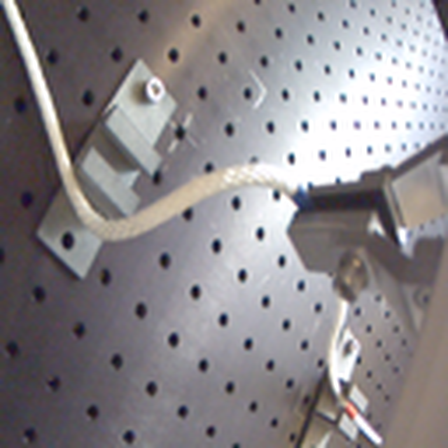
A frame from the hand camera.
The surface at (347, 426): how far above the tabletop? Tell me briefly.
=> It's 26mm up.
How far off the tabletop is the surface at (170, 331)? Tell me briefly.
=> Its height is 0mm.
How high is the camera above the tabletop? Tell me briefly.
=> The camera is at 178mm.
